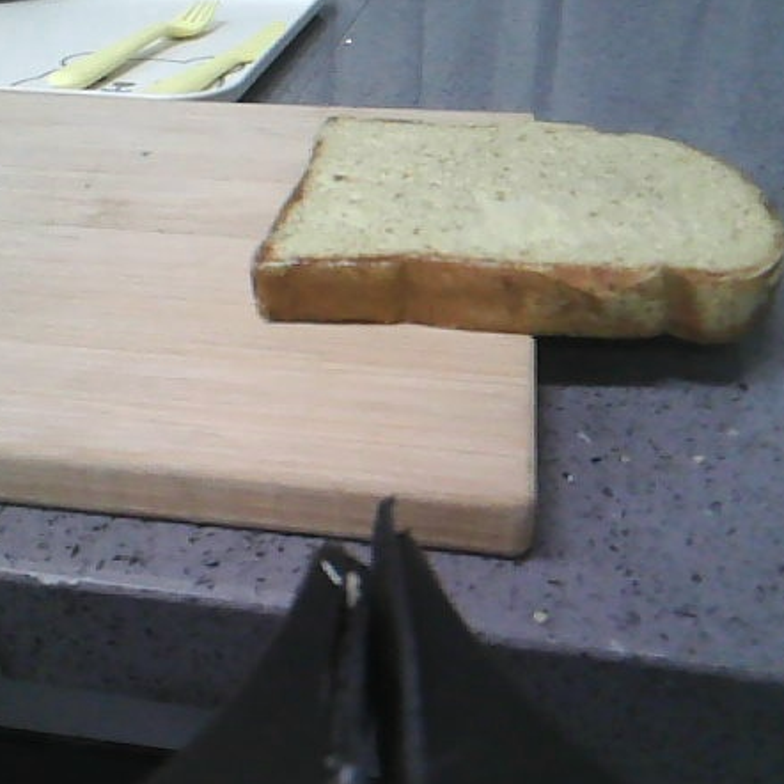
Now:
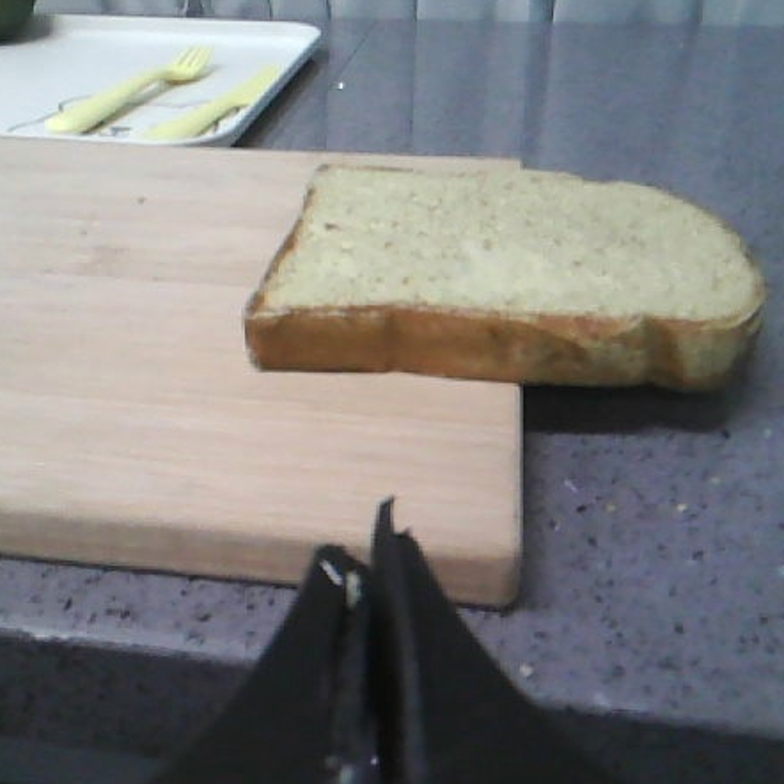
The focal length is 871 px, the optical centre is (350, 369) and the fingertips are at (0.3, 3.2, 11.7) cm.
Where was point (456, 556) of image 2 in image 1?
[470, 504]
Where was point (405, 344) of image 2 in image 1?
[416, 295]
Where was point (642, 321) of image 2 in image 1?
[660, 272]
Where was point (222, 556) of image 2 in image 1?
[232, 504]
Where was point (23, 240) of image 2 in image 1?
[26, 193]
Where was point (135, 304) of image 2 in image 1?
[140, 255]
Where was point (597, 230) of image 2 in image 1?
[613, 181]
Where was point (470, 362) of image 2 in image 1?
[483, 313]
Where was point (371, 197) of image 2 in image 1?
[381, 149]
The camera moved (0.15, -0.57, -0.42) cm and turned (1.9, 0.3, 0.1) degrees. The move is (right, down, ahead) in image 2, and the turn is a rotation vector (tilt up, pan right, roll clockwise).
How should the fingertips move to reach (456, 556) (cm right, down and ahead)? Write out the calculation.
Same point in image 1: (470, 504)
Lens distortion: small
Corrected for the turn = (470, 504) rotated by (-1.9, -0.3, -0.1) degrees = (466, 533)
Shift in y = 533 − 556 = -23 px
Pixels from centre = 533 − 369 = 164 px
Depth = (focal length × move down − pixels from centre × move ahead) ÷ shift = (871 × (-0.57) − 164 × (-0.42)) ÷ (-23) = (-496.47 − (-68.88)) ÷ (-23) = -427.59 ÷ (-23) = 18.6 cm
Right of the camera = (x − centre x) × depth ÷ focal length = (456 − 350) × 18.6 ÷ 871 = 2.3 cm
Down from the camera = (y − centre y) × depth ÷ focal length = (556 − 369) × 18.6 ÷ 871 = 4.0 cm
From the fingertips = (right, down, depth) − fingertips = (2.3, 4.0, 18.6) − (0.3, 3.2, 11.7) = (2.0, 0.8, 6.9) cm
Between the fingers? no
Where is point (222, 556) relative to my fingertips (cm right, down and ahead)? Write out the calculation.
Same point in image 1: (232, 504)
Lens distortion: small
Corrected for the turn = (232, 504) rotated by (-1.9, -0.3, -0.1) degrees = (227, 534)
Shift in y = 534 − 556 = -22 px
Pixels from centre = 534 − 369 = 165 px
Depth = (focal length × move down − pixels from centre × move ahead) ÷ shift = (871 × (-0.57) − 165 × (-0.42)) ÷ (-22) = (-496.47 − (-69.3)) ÷ (-22) = -427.17 ÷ (-22) = 19.4 cm
Right of the camera = (x − centre x) × depth ÷ focal length = (222 − 350) × 19.4 ÷ 871 = -2.9 cm
Down from the camera = (y − centre y) × depth ÷ focal length = (556 − 369) × 19.4 ÷ 871 = 4.2 cm
From the fingertips = (right, down, depth) − fingertips = (-2.9, 4.2, 19.4) − (0.3, 3.2, 11.7) = (-3.2, 1.0, 7.7) cm
Between the fingers? no
